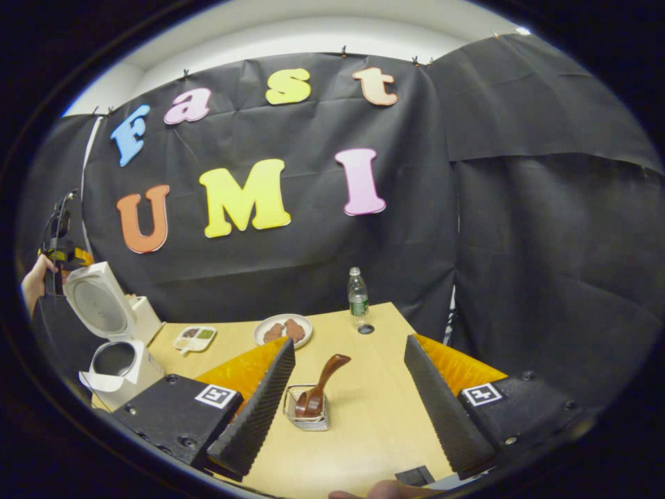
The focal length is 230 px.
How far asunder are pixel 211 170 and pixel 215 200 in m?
0.150

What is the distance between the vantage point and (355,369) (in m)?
0.490

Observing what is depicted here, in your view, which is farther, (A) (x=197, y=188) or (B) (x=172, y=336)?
(A) (x=197, y=188)

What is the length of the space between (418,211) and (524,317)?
2.279 ft

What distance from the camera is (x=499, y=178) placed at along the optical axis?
0.646 metres

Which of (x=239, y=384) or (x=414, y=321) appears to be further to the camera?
(x=414, y=321)

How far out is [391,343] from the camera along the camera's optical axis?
0.575 m

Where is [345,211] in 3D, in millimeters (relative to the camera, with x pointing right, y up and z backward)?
(50, 174, -876)

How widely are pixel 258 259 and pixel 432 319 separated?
2.988 feet

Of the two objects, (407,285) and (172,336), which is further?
(407,285)

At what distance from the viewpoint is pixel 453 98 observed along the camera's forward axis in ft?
2.374

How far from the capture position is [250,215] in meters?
0.848

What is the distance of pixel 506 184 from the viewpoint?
0.619 metres

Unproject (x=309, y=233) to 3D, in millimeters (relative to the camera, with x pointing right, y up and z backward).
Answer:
(-91, 69, -871)

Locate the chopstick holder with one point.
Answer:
[306, 423]

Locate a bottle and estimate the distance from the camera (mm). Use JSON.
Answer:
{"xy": [357, 295], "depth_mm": 650}

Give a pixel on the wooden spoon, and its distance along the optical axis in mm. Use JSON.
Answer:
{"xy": [321, 384], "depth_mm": 336}

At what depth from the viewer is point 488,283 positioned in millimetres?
775

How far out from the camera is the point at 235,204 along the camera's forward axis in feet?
2.719

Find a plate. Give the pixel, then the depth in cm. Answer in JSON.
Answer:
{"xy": [282, 319], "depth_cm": 76.5}

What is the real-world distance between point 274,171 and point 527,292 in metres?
1.129
